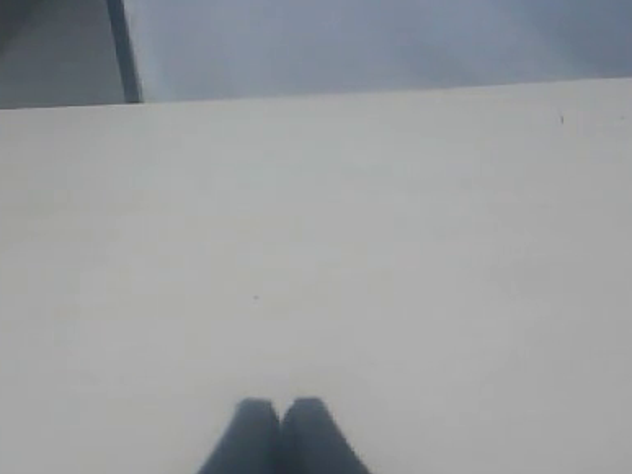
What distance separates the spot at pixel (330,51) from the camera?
930 mm

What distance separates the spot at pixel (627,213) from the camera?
495 mm

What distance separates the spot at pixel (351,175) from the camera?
547 mm

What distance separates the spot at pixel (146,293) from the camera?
444 mm

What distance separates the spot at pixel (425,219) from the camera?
499 mm

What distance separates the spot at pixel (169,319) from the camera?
425 mm

